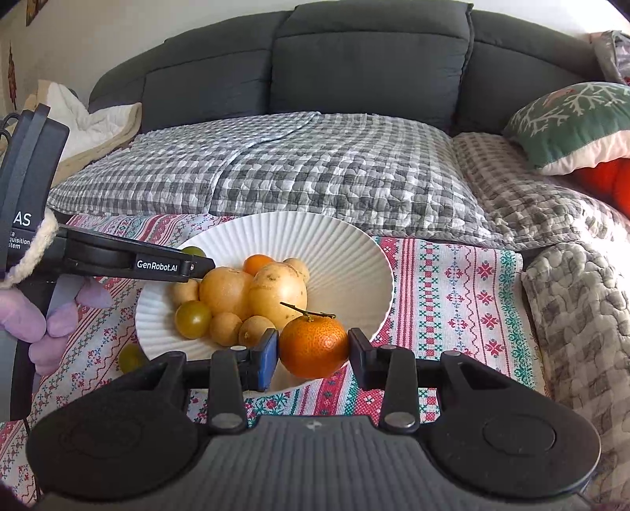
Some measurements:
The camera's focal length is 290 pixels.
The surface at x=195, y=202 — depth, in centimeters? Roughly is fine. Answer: 39 centimeters
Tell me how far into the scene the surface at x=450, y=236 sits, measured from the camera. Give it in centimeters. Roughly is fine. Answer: 27 centimeters
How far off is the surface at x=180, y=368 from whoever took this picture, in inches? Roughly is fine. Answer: 3 inches
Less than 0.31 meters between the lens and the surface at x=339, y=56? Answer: No
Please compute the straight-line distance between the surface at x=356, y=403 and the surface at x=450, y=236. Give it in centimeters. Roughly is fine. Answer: 19 centimeters
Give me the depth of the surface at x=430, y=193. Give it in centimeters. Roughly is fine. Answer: 31 centimeters
